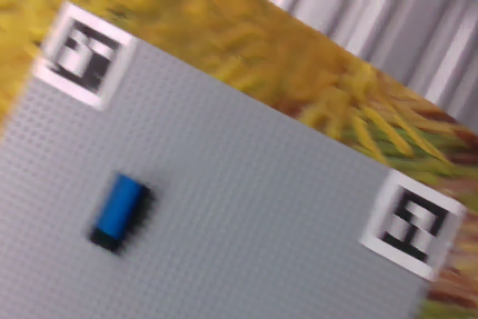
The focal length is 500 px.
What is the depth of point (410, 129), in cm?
44.2
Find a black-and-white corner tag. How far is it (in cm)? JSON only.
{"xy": [417, 216], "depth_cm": 43.8}
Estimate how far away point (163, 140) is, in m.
0.439
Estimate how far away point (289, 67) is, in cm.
44.3
